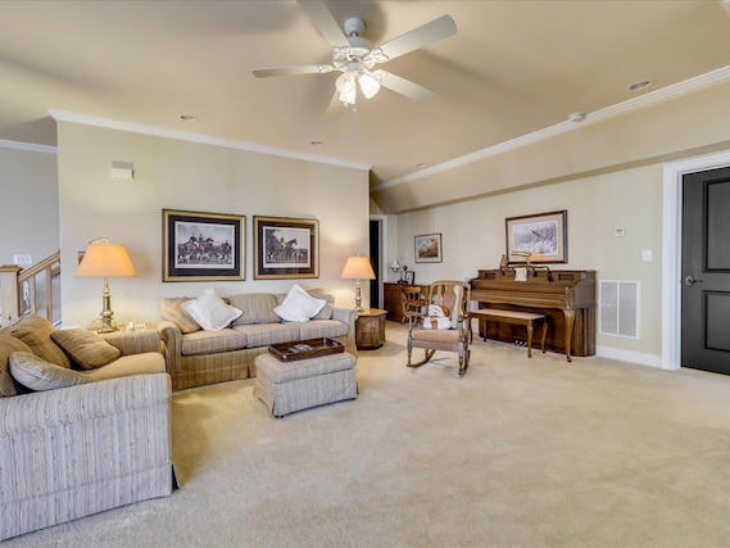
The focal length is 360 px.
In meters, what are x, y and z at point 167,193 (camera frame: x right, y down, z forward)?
(-2.28, -0.93, 4.05)

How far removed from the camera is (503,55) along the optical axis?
8.83 ft

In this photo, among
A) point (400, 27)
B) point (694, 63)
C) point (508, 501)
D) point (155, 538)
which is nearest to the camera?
point (155, 538)

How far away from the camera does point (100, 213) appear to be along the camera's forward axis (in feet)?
12.2

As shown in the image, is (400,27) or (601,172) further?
(601,172)

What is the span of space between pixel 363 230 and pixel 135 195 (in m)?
3.03

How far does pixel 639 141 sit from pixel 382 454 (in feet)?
12.9

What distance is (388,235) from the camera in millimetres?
7706

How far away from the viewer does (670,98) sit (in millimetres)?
3428

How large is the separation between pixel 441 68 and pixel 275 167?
8.57 feet

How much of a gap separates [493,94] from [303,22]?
1.87m

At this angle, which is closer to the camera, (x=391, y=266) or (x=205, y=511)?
(x=205, y=511)

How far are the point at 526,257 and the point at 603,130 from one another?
1779 mm

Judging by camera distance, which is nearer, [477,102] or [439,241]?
[477,102]

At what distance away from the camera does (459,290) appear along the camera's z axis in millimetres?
4136

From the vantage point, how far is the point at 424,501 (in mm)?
1781

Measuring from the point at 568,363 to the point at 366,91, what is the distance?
12.1 feet

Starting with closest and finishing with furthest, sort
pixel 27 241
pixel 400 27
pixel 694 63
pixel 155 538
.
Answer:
pixel 155 538, pixel 400 27, pixel 694 63, pixel 27 241

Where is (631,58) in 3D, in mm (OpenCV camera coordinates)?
(1995, -1618, 2811)

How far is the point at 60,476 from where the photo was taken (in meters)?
1.58

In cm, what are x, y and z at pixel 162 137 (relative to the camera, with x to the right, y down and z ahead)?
(-231, -155, 401)

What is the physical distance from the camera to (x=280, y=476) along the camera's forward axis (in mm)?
1961

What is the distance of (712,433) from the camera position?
99.2 inches
